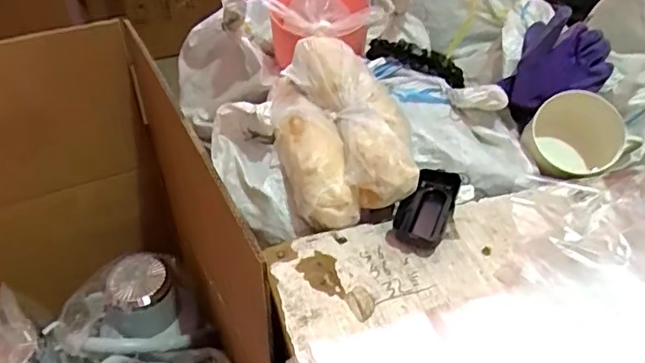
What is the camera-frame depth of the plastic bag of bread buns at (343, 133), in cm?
63.1
